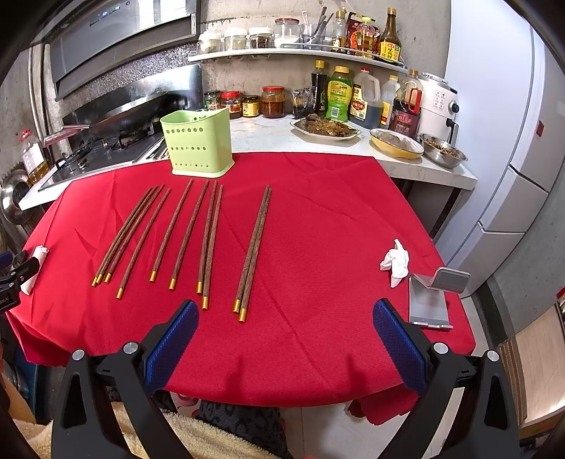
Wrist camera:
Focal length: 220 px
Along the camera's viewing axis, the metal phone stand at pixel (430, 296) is 241 millimeters out.
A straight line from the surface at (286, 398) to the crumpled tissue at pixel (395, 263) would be 205 millimeters long.
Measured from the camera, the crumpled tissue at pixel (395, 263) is 253 millimeters away.
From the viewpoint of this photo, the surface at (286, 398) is 170 millimeters away.
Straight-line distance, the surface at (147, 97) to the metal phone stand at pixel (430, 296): 1114 millimeters.
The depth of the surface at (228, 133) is 398 millimeters.
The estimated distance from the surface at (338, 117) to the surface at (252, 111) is 343 millimeters.
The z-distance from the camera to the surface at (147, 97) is 635 millimeters.
